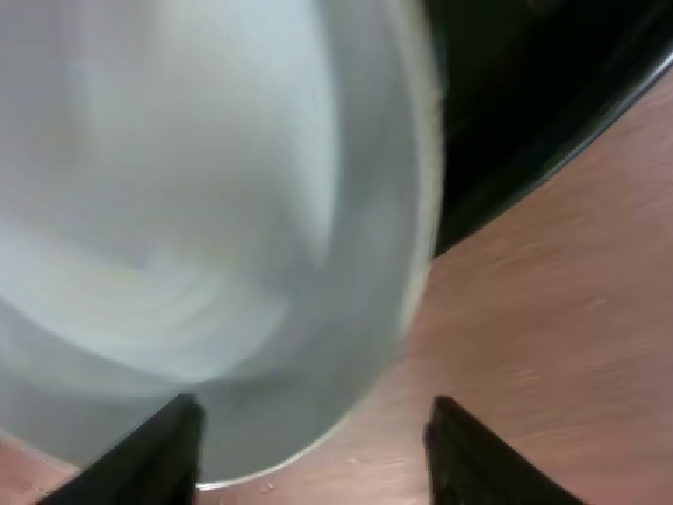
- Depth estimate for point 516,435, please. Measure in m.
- approx. 0.165 metres
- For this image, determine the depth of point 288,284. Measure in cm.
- approx. 12.1 centimetres
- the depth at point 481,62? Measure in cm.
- approx. 9.9 centimetres
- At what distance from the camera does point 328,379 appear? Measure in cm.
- approx. 11.9 centimetres
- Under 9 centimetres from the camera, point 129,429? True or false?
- false
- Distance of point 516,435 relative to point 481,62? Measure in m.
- approx. 0.129 metres
